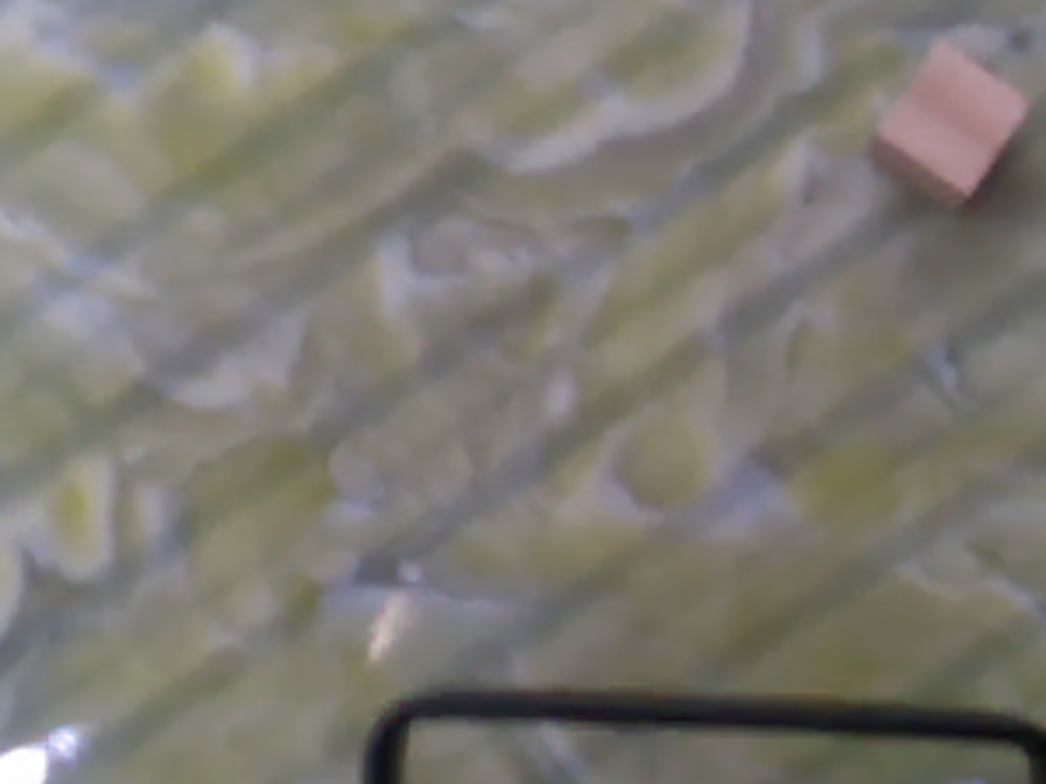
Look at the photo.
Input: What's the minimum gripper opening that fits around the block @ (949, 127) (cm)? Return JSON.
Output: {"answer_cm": 3}
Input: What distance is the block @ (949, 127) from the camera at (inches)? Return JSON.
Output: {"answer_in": 17}
